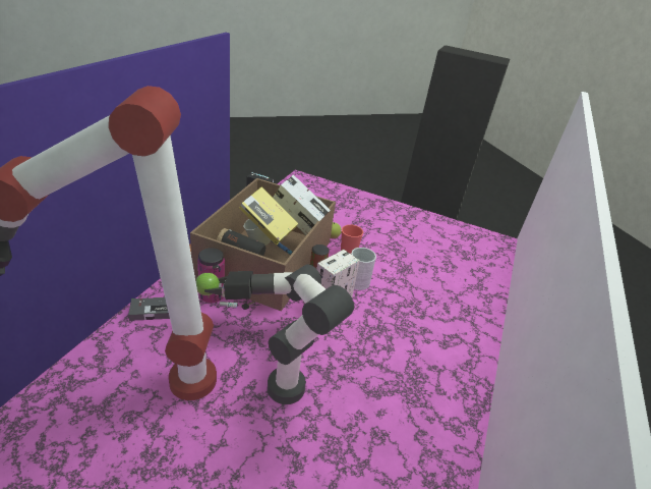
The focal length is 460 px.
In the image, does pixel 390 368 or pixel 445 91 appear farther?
pixel 445 91

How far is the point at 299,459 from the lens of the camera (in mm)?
981

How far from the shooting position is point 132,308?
1248 millimetres

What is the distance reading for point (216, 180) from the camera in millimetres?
2182

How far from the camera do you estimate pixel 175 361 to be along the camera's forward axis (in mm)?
998

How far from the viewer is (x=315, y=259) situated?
54.37 inches

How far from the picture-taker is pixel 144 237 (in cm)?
183.1

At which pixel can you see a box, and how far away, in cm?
[269,216], 141.9 cm

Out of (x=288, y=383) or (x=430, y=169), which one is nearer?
(x=288, y=383)

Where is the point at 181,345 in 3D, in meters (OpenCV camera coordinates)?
(-0.303, 0.213, 0.970)

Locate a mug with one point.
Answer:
(364, 267)

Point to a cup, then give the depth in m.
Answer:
[351,240], 1.521 m

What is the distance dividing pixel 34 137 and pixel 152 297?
54.0cm

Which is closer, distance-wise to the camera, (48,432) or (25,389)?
(48,432)

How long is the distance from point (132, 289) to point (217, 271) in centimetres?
77.7

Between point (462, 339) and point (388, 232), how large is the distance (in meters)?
0.552

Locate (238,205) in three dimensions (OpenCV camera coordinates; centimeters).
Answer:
(-29.1, -13.1, 153.8)

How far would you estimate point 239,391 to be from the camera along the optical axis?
3.613ft

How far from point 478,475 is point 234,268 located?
0.801 meters

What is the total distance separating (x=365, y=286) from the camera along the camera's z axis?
57.43 inches
